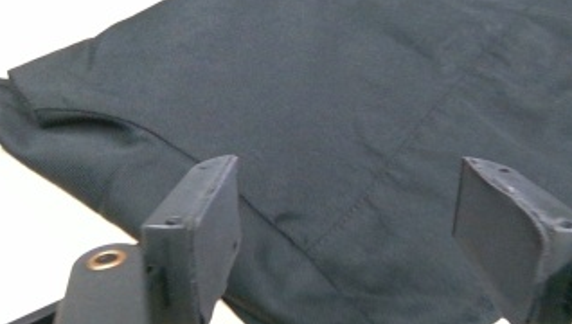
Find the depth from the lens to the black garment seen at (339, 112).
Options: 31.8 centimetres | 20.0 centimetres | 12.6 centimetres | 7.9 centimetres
20.0 centimetres
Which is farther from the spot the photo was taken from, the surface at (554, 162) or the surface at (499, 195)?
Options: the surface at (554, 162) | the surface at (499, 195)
the surface at (554, 162)
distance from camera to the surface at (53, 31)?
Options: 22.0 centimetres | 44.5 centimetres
22.0 centimetres
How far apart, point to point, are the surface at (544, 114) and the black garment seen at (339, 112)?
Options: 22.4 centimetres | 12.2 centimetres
12.2 centimetres
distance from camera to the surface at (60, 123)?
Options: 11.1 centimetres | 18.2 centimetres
18.2 centimetres
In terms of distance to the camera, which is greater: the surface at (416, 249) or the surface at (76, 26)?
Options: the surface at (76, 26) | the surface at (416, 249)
the surface at (76, 26)
